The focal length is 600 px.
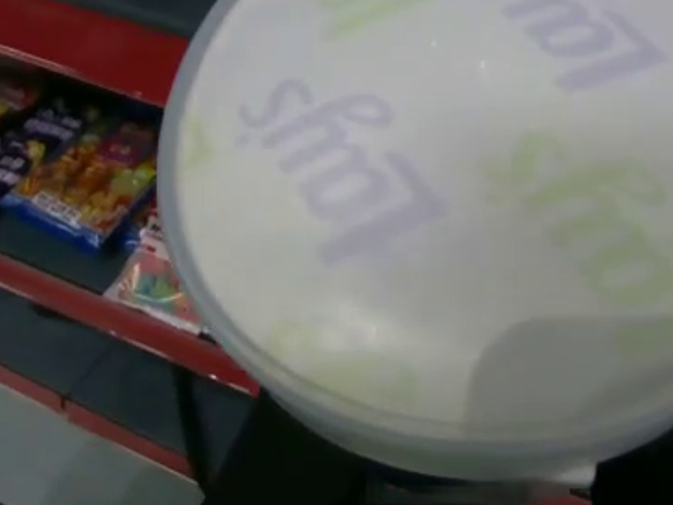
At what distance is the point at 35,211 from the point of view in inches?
31.18

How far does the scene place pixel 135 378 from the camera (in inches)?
44.36

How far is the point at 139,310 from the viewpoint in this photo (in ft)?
2.37

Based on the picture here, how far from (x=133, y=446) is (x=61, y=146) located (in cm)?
54.0

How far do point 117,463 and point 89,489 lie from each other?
2.18 inches

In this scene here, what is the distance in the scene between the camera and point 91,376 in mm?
1141

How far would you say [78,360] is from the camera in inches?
45.66

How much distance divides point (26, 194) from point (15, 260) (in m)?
0.09

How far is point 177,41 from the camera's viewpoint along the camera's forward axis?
1.088 ft

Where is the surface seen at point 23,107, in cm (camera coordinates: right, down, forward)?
(-43.9, -20.6, 92.3)

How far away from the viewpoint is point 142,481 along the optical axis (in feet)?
3.57

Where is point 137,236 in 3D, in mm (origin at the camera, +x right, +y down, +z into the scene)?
(-239, -19, 779)

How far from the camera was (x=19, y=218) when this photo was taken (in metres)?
0.81

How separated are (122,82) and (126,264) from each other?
42.5 cm

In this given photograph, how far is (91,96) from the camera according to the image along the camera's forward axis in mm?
909

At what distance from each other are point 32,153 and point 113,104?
0.12 metres

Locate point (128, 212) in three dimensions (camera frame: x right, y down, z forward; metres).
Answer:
(-0.251, -0.048, 0.781)
